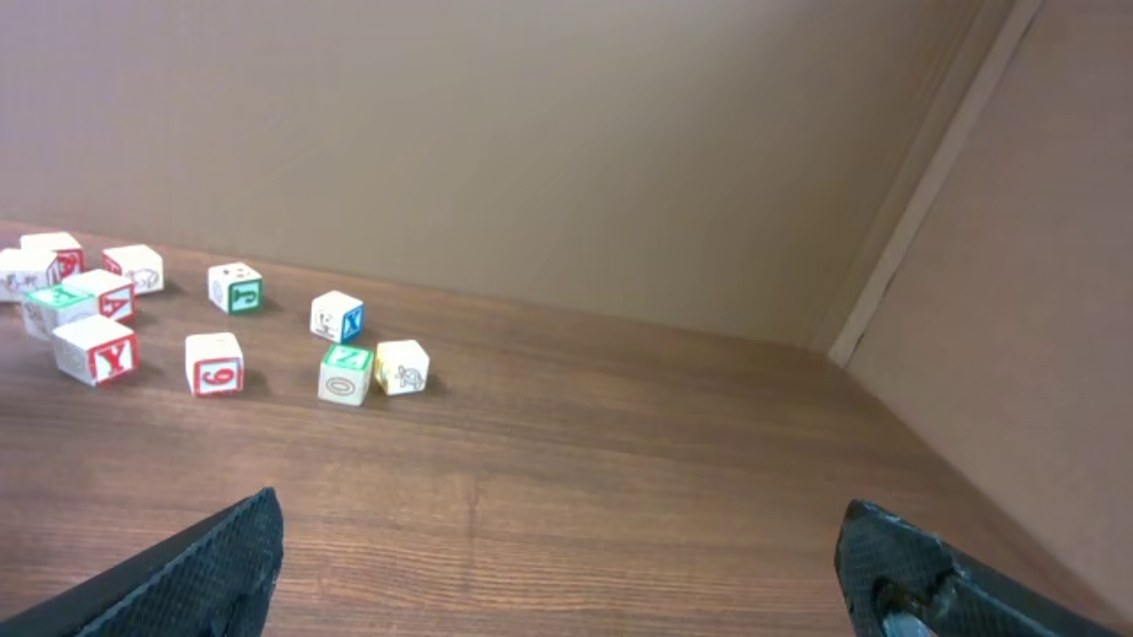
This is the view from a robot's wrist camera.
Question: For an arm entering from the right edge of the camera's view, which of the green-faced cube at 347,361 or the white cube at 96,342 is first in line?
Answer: The green-faced cube.

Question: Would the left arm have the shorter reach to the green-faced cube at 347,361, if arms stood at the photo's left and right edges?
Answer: Yes.

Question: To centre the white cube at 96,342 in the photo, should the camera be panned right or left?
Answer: Left.

